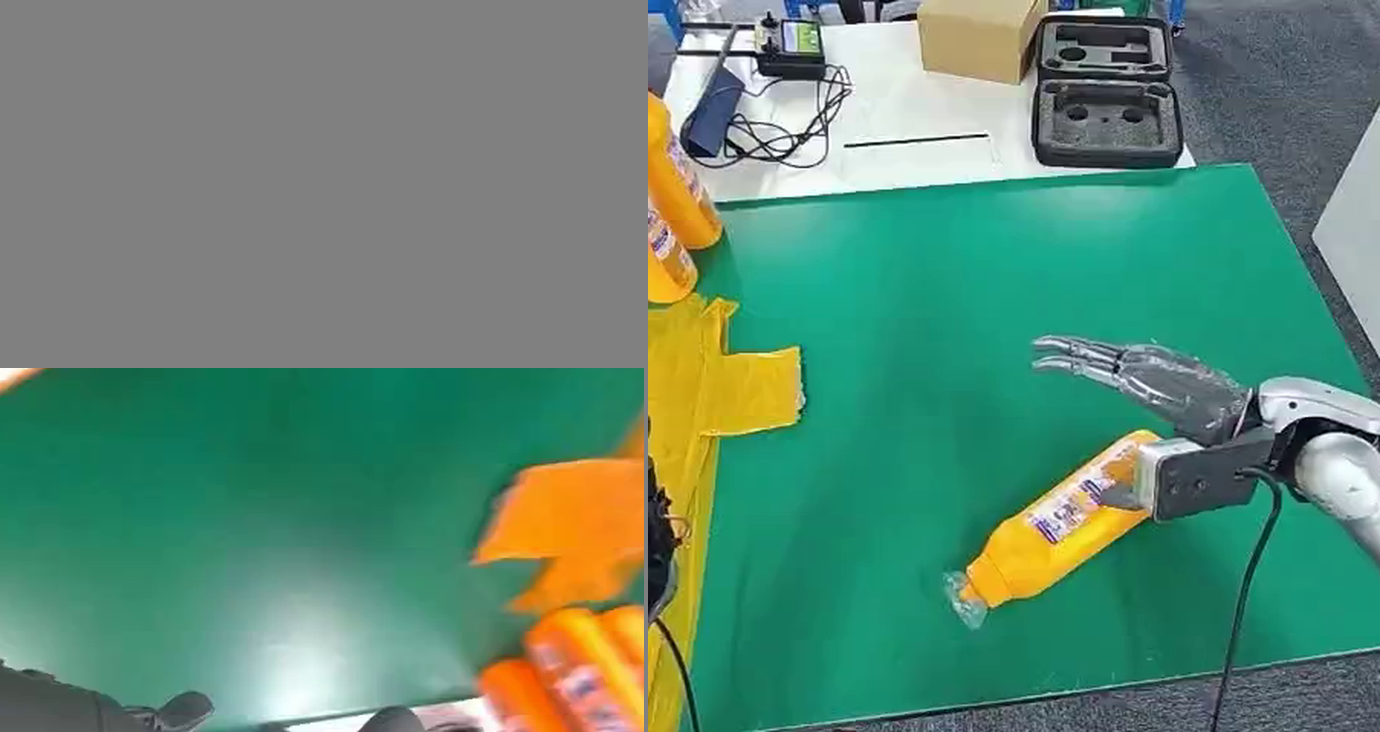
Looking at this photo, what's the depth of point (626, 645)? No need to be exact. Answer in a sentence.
I'd say 0.78 metres.

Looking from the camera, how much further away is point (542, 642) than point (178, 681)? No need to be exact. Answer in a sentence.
It's 0.14 metres farther away.

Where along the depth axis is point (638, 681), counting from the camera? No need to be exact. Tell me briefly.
About 0.74 metres from the camera.

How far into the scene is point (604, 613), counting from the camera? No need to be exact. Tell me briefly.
Depth: 0.80 metres.

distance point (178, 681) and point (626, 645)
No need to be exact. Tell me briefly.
Roughly 0.59 metres.

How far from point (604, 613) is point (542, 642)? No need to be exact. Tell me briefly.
roughly 0.11 metres

